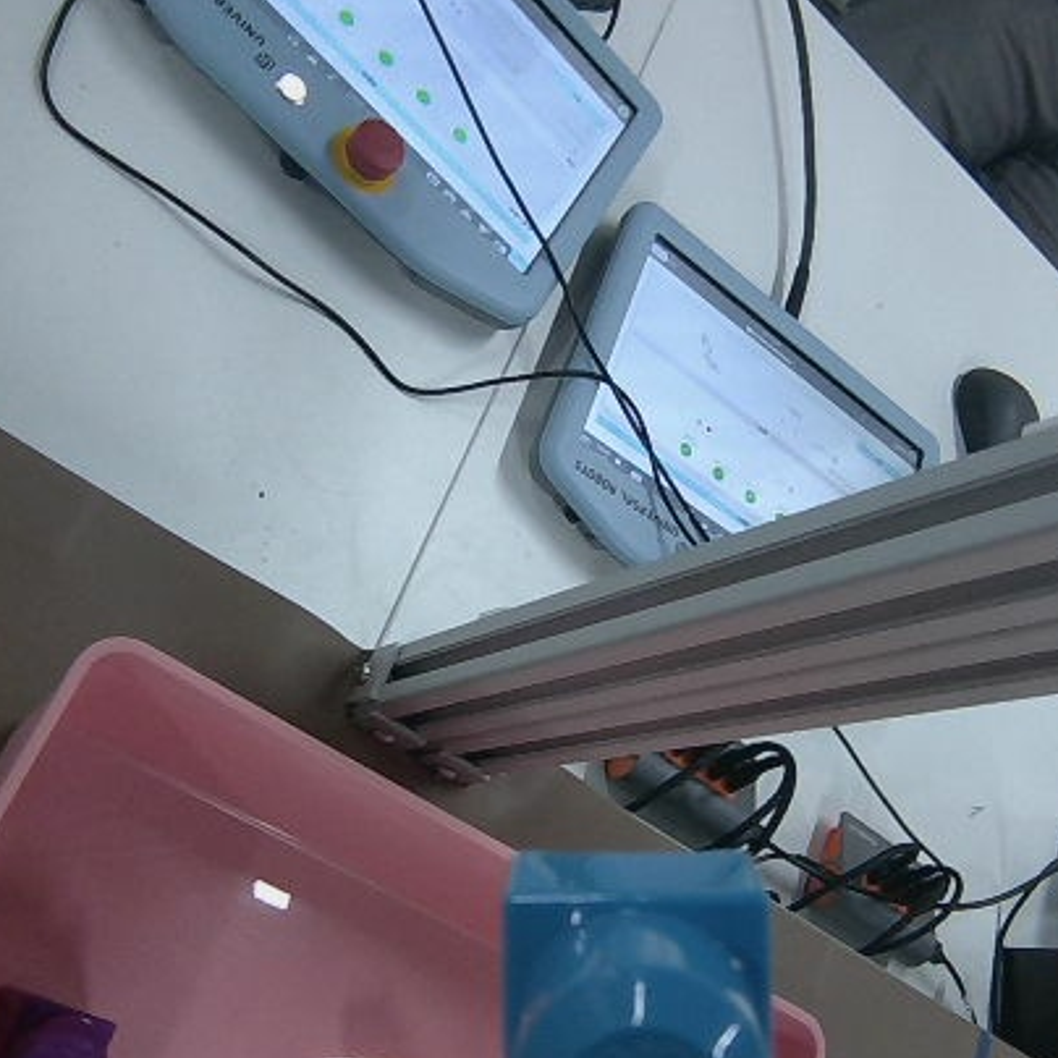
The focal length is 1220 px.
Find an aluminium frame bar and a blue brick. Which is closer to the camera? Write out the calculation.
Aluminium frame bar: pixel (896, 590), depth ≈ 28.3 cm
Blue brick: pixel (637, 1051), depth ≈ 14.3 cm
Compare the depths: 14.3 < 28.3
Closer to the camera: blue brick
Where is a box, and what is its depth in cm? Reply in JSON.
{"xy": [134, 839], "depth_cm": 43.8}
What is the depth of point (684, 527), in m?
0.73
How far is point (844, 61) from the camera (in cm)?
96.5
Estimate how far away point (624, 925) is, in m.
0.15
